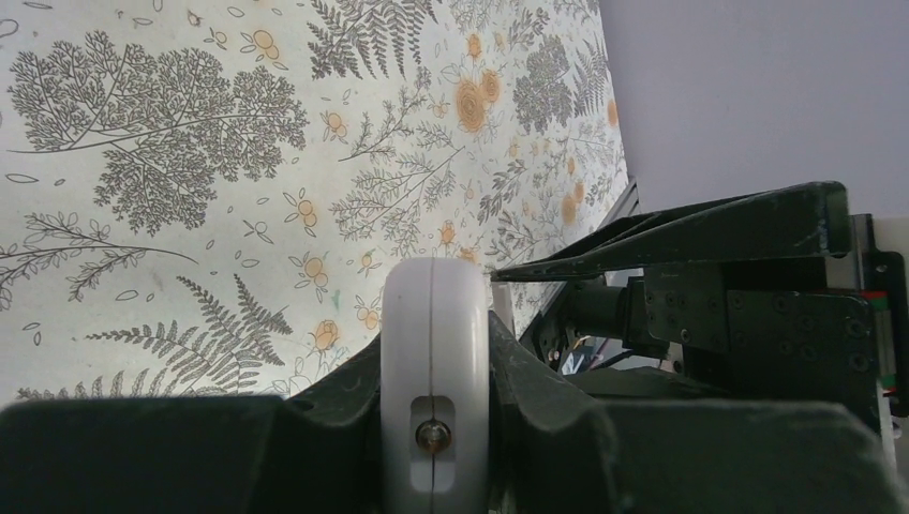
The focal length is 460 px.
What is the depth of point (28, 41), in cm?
18.0
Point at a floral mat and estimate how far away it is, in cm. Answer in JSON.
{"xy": [161, 161], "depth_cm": 21.6}
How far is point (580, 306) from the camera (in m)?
0.547
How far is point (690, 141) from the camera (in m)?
0.696
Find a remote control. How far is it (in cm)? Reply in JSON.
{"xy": [434, 354], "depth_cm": 7.0}
